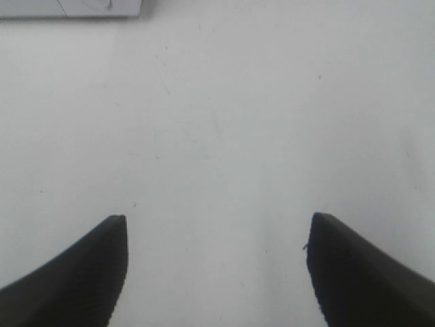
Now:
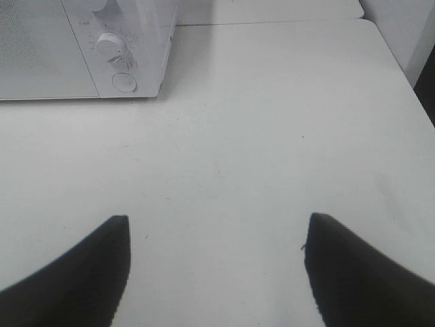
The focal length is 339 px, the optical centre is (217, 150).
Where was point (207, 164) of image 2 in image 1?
[202, 112]
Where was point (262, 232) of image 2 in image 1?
[263, 200]
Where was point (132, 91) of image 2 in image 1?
[106, 8]
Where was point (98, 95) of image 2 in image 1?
[65, 13]
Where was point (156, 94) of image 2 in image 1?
[137, 12]
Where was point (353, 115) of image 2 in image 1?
[383, 48]
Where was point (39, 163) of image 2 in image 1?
[1, 104]
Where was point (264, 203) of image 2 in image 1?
[267, 164]
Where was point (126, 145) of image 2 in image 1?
[103, 83]
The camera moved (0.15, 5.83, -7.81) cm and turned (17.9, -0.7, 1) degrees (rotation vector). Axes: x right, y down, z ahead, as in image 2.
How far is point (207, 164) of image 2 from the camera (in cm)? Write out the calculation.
Same point in image 1: (202, 112)
Lens distortion: small
Corrected for the turn = (202, 112) rotated by (-17.9, 0.7, -1) degrees = (206, 219)
Parallax in y = 219 - 164 = 55 px
Pixels from centre = 219 - 150 = 69 px
Depth = (focal length * move down - pixels from centre * move ahead) / parallax = (339 * 5.83 - 69 * (-7.81)) / 55 = (1976.37 - (-538.89)) / 55 = 2515.26 / 55 = 45.7 cm
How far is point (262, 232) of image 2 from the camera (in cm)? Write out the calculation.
Same point in image 1: (263, 200)
Lens distortion: small
Corrected for the turn = (263, 200) rotated by (-17.9, 0.7, -1) degrees = (274, 317)
Parallax in y = 317 - 232 = 85 px
Pixels from centre = 317 - 150 = 167 px
Depth = (focal length * move down - pixels from centre * move ahead) / parallax = (339 * 5.83 - 167 * (-7.81)) / 85 = (1976.37 - (-1304.27)) / 85 = 3280.64 / 85 = 38.6 cm
